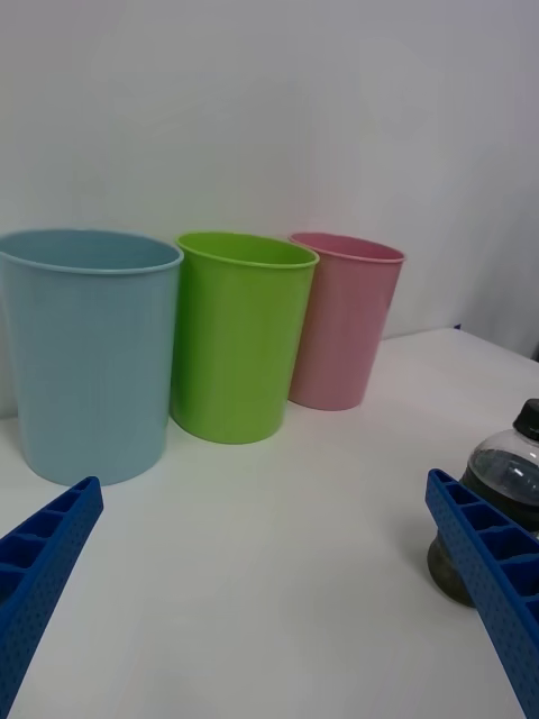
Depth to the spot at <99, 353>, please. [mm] Somewhere near 374 mm.
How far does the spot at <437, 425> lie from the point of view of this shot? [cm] Approximately 61.1 cm.
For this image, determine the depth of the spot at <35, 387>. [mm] Looks like 387 mm.
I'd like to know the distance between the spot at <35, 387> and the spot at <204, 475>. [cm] That's roughly 18.4 cm.
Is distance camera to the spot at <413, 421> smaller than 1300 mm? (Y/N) Y.
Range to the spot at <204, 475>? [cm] About 45.9 cm from the camera.
